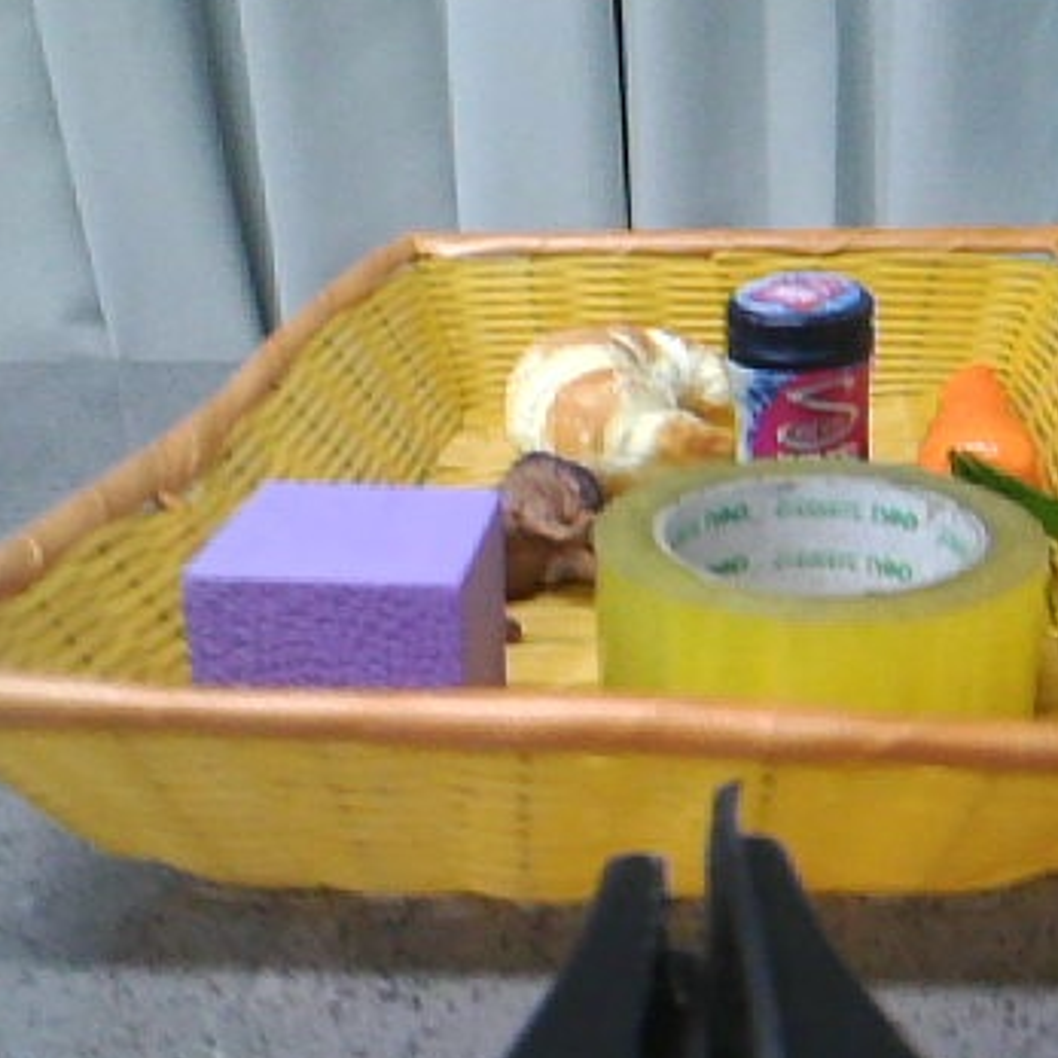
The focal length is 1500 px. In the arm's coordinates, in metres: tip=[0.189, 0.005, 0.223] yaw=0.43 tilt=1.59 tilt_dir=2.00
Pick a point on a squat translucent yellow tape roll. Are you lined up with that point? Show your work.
Squat translucent yellow tape roll: at (791, 541)
Spot straight below the gripper: below the image
Error right in the image ~ 0.021 m
Error up in the image ~ 0.288 m
Image right, in the arm's axes = (cos(yaw), sin(yaw)) = (cos(0.43), sin(0.43)) = (0.909, 0.417)
Image up, in the arm's axes = (-sin(yaw), cos(yaw)) = (-0.417, 0.909)
Move = error right * image right + error up * image up = 0.021 * (0.909, 0.417) + 0.288 * (-0.417, 0.909) = (-0.101, 0.271) m
Target = tip + move = (0.189, 0.005) + (-0.101, 0.271) = (0.088, 0.276) m
Length of the move = sqrt((-0.101)**2 + 0.271**2) = 0.289 m
Lined up (within 0.02 m)? 0.289 >= 0.02, so no
